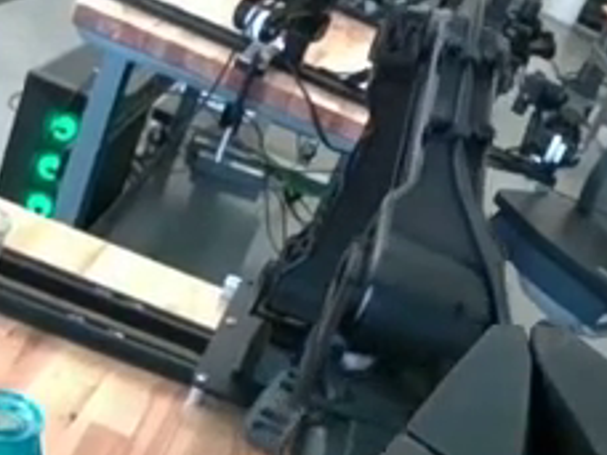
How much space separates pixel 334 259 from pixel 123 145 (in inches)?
70.93

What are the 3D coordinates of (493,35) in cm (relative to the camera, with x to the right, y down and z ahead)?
(11.4, -11.5, 50.6)

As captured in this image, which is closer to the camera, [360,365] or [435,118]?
[360,365]

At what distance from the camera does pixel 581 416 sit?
0.249ft

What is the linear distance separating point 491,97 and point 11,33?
394.5cm

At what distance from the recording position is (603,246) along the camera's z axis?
2.51 meters

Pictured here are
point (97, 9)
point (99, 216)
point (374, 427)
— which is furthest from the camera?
point (99, 216)

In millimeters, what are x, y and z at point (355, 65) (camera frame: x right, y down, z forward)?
(131, -394, 2100)

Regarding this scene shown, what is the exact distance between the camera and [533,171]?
192.0cm

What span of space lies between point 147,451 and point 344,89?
1.30 metres

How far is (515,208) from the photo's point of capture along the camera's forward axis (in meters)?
2.54

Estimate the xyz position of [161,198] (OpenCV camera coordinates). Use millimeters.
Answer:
(-443, -95, 2901)

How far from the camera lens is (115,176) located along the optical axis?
98.88 inches

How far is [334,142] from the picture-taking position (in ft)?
5.92

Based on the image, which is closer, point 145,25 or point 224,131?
point 145,25

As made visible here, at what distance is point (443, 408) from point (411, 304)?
0.29m

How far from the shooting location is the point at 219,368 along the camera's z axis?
0.82 meters

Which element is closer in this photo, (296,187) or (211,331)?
(211,331)

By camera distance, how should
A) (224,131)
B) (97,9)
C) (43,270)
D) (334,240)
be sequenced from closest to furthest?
(334,240)
(43,270)
(97,9)
(224,131)

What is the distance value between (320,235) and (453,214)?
32.1cm

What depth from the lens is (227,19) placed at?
211.1 centimetres

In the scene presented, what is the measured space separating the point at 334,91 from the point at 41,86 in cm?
89.4

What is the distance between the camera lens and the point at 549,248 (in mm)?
2401
